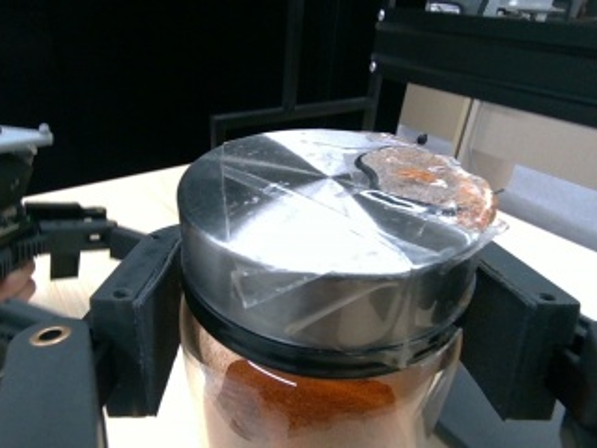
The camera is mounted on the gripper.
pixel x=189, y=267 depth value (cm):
8
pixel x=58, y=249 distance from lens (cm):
26
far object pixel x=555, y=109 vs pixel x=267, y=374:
pixel x=555, y=109
